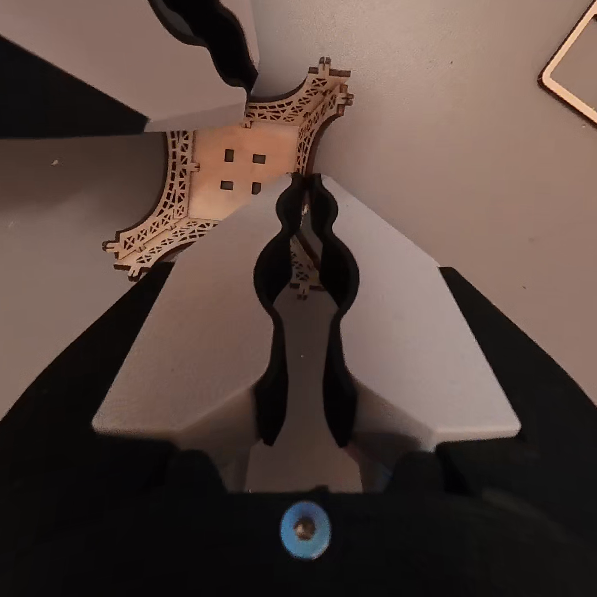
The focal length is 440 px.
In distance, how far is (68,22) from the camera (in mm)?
61

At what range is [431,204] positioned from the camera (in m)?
0.16

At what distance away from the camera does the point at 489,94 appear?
0.15m

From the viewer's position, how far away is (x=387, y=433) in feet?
0.24

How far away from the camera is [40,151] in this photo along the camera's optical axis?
0.519 feet

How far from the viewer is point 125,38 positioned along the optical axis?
0.07 m

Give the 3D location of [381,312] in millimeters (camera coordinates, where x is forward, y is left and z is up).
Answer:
(85, -16, -2)

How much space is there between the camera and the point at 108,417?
0.07m

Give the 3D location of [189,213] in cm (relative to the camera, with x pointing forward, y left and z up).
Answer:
(16.2, 4.0, 3.3)

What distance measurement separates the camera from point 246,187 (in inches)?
6.29

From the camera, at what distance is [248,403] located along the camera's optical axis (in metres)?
0.07

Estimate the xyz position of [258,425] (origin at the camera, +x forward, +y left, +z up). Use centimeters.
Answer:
(7.8, 0.6, -2.0)
